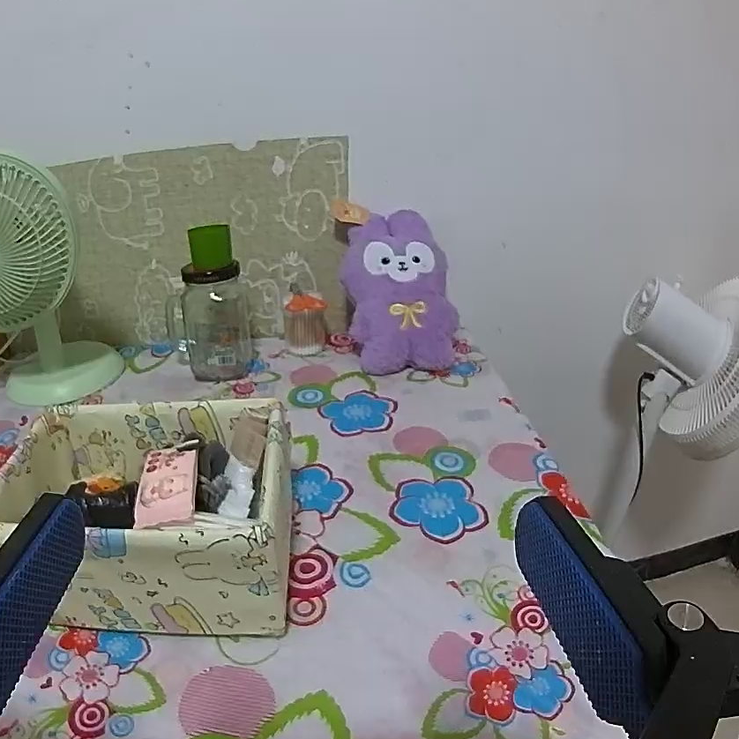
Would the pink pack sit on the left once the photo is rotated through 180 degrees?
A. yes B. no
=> B
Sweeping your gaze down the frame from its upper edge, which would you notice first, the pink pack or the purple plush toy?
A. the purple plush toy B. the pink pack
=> A
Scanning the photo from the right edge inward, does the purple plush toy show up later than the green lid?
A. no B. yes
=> A
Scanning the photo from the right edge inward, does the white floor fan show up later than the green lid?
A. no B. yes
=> A
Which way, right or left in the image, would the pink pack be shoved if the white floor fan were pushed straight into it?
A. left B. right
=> A
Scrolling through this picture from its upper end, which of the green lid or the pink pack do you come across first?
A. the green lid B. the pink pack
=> A
